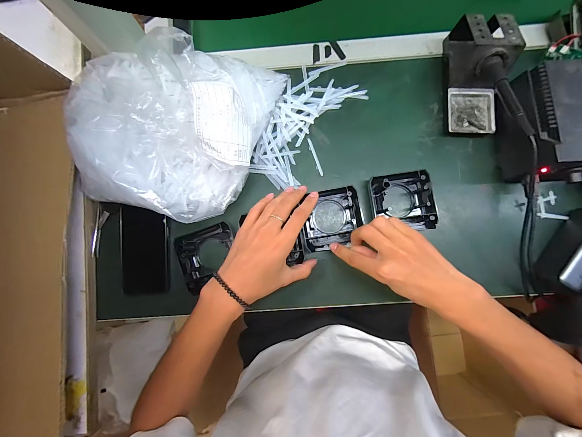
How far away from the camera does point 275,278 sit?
0.32m

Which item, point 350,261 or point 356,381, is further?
point 356,381

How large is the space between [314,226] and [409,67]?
12.18 inches

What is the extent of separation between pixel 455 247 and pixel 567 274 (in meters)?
0.13

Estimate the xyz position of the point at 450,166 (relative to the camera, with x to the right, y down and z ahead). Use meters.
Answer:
(0.253, -0.082, 0.396)

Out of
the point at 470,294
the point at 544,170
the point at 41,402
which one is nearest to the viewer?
the point at 470,294

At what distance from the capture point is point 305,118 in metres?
0.40

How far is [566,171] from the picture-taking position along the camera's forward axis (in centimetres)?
34.0

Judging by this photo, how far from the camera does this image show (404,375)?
16.09 inches

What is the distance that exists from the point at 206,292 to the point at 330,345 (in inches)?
10.60

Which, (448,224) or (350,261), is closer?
(350,261)

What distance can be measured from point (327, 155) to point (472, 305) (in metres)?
0.28

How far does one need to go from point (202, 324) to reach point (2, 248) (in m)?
0.35

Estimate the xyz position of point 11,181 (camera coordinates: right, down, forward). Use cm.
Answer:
(-45.9, -6.1, 40.9)

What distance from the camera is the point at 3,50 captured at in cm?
42.8

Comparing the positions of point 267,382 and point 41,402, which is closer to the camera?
point 267,382

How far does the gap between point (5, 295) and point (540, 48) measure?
37.21 inches

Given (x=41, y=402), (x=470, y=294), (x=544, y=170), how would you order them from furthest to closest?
(x=41, y=402), (x=544, y=170), (x=470, y=294)

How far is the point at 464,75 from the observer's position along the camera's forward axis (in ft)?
1.22

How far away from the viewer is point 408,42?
1.387 ft

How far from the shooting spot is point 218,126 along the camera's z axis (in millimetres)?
289

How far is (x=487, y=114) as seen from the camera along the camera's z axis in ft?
1.28

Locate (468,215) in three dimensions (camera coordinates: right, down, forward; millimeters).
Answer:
(278, -5, 390)
